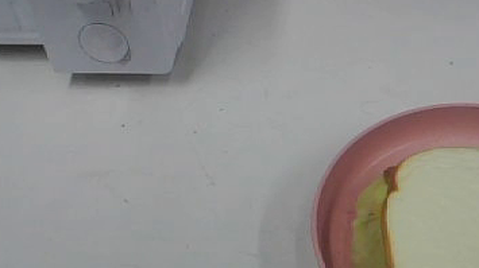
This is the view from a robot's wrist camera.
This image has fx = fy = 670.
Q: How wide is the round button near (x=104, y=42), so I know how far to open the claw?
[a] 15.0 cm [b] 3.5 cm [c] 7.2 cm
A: b
